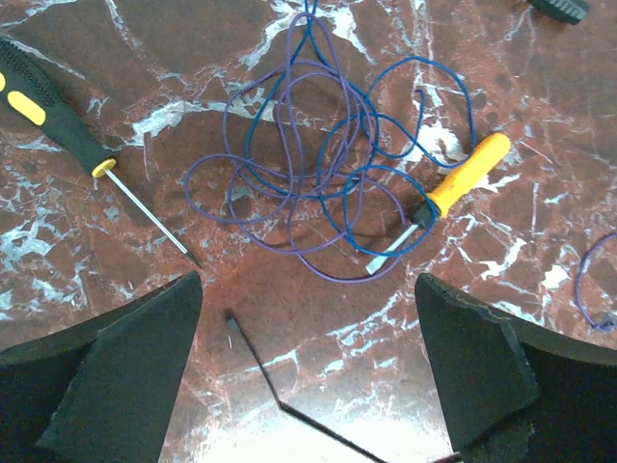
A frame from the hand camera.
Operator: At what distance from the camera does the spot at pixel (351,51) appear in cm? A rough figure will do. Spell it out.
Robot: Twenty-four centimetres
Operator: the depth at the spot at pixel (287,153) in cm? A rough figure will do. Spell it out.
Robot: Twenty-three centimetres
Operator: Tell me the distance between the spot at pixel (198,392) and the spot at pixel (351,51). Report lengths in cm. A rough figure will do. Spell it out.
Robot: Twenty-three centimetres
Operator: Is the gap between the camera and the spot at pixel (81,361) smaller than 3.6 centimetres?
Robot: No
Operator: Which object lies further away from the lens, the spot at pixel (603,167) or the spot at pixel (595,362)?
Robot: The spot at pixel (603,167)
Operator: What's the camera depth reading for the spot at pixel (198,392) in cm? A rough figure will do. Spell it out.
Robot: Twenty-two centimetres
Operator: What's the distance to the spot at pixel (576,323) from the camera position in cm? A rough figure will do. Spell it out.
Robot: Twenty-seven centimetres
